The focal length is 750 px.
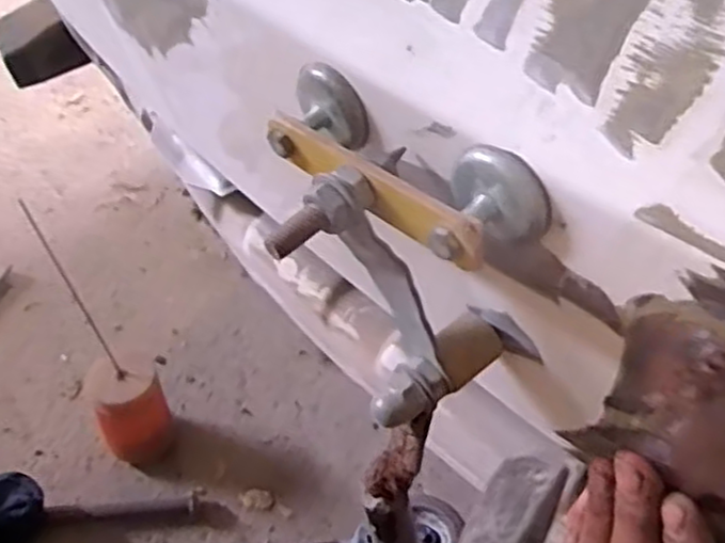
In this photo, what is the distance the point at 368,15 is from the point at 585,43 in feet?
0.256

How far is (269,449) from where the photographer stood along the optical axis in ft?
3.016

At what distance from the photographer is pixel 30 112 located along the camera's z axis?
1.375 metres

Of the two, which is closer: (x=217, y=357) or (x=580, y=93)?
(x=580, y=93)

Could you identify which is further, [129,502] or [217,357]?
[217,357]

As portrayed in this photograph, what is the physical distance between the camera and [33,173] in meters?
1.266

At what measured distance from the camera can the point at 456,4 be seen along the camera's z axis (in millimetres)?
235

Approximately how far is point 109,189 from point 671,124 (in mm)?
1168

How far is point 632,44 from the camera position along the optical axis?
0.204 meters

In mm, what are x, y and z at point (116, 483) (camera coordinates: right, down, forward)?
(-295, 256, 875)

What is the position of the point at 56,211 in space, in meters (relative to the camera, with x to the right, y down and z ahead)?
(-0.532, -0.104, 1.255)

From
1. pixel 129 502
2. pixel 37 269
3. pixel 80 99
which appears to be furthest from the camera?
pixel 80 99

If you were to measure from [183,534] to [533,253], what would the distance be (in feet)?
2.370

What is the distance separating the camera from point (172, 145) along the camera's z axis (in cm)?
46.9

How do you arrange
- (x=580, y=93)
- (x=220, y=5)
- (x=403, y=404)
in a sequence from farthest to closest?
(x=220, y=5) > (x=403, y=404) > (x=580, y=93)

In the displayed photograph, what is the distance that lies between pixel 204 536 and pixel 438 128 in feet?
2.405

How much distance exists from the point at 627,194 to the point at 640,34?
0.137ft

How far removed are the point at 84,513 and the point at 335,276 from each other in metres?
0.585

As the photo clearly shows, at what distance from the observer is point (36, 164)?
127.4cm

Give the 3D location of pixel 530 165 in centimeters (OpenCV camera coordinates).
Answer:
(4.9, -3.1, 23.1)

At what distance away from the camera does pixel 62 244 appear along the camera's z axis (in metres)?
1.147

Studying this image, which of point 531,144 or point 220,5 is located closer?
point 531,144

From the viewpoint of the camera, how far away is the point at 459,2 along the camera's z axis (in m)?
0.234
